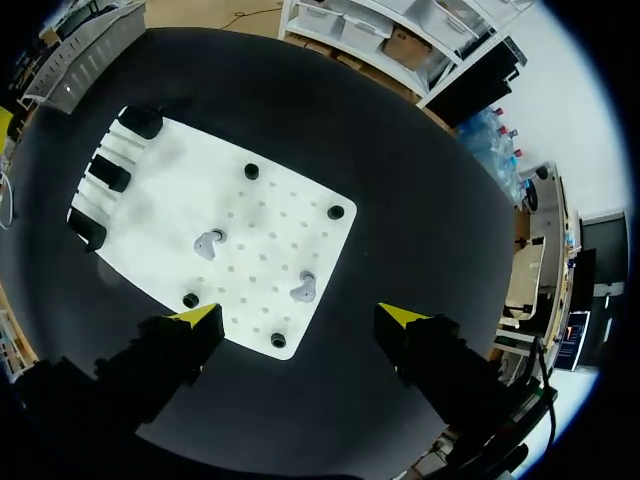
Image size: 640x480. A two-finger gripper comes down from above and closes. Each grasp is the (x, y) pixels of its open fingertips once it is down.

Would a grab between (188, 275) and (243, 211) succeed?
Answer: Yes

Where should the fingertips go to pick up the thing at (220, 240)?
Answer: [[194, 232], [235, 254]]

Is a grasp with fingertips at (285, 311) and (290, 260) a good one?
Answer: Yes

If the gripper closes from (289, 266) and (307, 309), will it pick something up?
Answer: Yes

